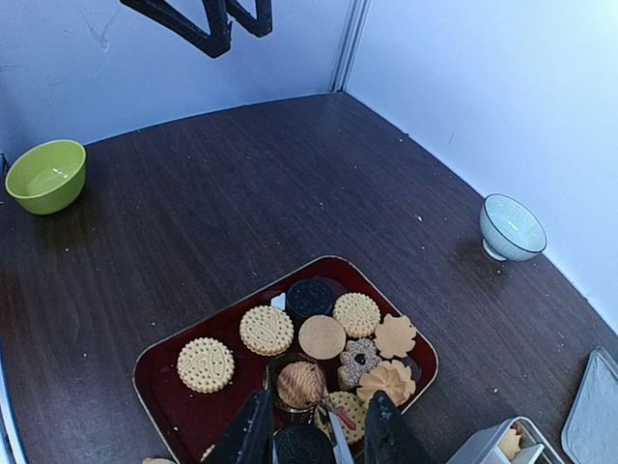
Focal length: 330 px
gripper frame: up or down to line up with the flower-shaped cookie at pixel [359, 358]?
down

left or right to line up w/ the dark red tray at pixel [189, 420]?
left

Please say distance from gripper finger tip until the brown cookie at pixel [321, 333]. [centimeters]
19.7 cm

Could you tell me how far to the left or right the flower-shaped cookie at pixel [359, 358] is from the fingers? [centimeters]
3.9 cm to the right

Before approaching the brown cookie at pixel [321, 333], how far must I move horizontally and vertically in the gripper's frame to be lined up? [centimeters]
0.4 cm to the right, 11.3 cm down

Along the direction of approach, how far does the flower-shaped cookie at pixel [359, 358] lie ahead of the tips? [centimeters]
14.7 cm

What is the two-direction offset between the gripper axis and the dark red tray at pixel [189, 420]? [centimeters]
10.0 cm to the left, 13.8 cm down

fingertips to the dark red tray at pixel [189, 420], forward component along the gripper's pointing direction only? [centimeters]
7.6 cm

